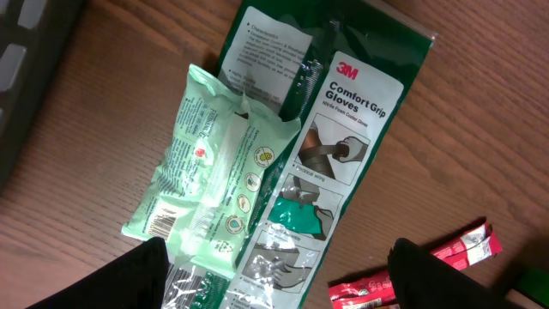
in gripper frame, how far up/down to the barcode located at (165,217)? Down 0.047 m.
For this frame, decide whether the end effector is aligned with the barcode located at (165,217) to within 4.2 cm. no
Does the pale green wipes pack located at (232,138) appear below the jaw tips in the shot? No.
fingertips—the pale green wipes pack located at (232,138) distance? 0.095 m.
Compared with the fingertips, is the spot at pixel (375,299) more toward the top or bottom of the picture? Bottom.
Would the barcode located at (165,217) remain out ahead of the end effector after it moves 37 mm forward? yes
